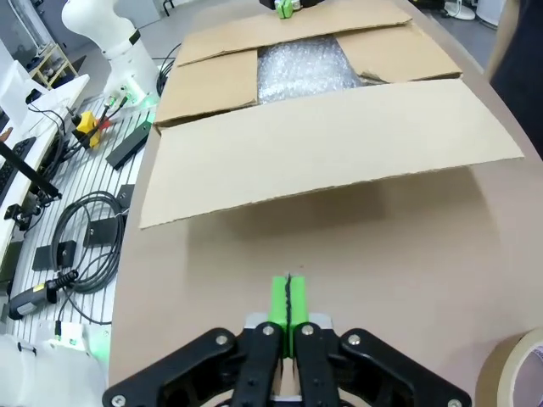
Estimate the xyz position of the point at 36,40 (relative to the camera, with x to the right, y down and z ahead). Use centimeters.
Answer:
(-275.5, -201.1, 233.5)

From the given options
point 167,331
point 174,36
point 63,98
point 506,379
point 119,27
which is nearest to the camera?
point 506,379

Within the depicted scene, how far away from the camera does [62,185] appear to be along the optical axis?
2.330ft

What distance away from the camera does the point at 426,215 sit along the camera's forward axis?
0.306 m

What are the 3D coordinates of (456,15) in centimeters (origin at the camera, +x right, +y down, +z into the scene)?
(173.3, -183.7, 201.8)

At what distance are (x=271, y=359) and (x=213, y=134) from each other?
237 mm

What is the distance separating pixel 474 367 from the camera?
0.214 metres

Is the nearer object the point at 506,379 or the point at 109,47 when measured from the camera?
the point at 506,379

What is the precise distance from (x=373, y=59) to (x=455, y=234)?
21.9 cm

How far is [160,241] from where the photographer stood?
363mm

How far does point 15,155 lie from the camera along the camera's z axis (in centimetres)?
44.6

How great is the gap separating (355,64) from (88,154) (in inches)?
29.87

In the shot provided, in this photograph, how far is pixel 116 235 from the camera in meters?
0.544

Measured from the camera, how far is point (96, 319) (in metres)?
0.488

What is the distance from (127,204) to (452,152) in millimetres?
588

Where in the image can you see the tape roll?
(513, 373)

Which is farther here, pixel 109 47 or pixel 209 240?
pixel 109 47

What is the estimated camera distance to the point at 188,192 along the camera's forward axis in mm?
248
